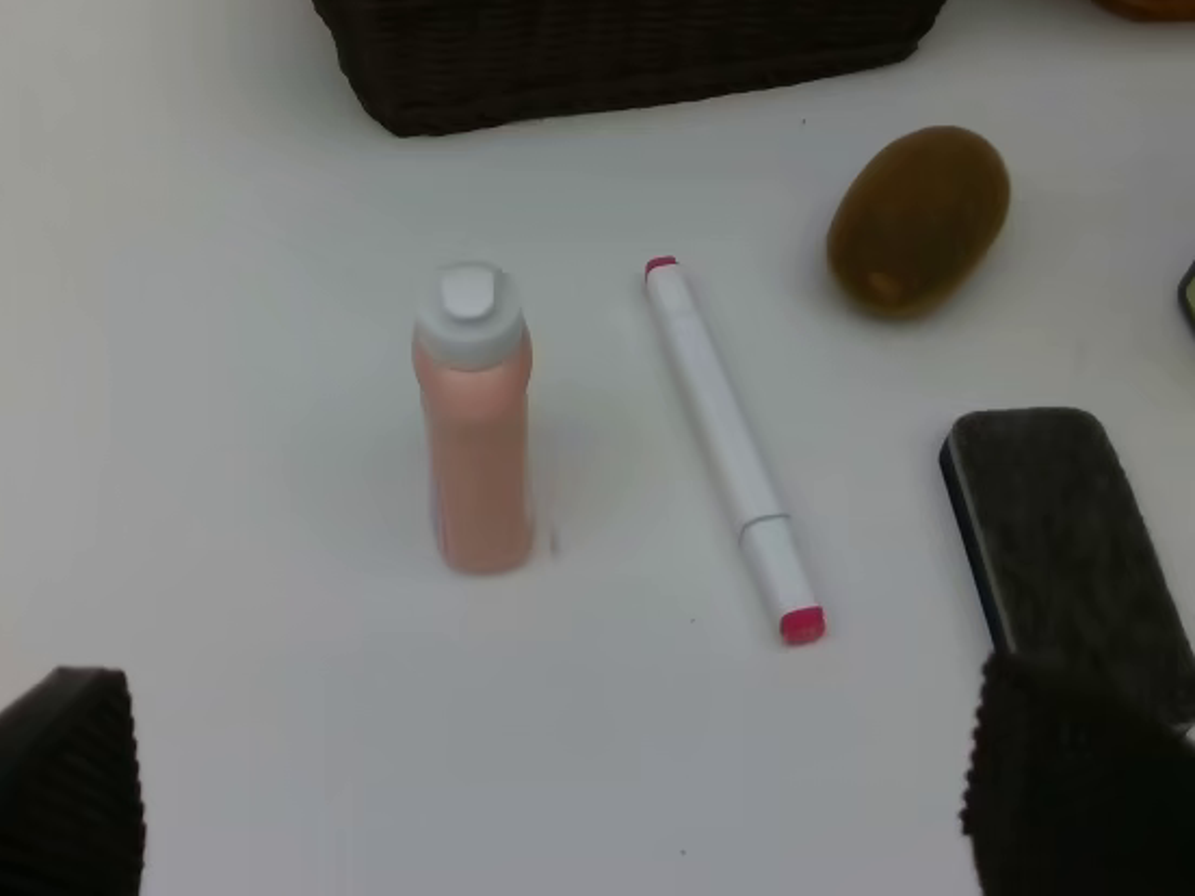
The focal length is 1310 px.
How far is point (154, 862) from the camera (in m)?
0.379
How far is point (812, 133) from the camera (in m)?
0.556
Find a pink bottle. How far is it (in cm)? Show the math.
Location: (470, 349)
Opposite edges: (427, 418), (524, 418)
Size in pixels = 524 − 427 = 97 px
Real size ≈ 2.8 cm
Depth = focal length × real size / size in pixels = 1310 × 2.8 / 97 = 37.8 cm
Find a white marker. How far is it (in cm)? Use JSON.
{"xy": [758, 518], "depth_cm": 42.5}
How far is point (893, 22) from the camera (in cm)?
55.3
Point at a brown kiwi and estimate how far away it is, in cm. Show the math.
Location: (918, 219)
Opposite edges: (862, 303), (974, 135)
Size in pixels = √((974 − 862)² + (303 − 135)²) = 202 px
Real size ≈ 7.2 cm
Depth = focal length × real size / size in pixels = 1310 × 7.2 / 202 = 46.7 cm
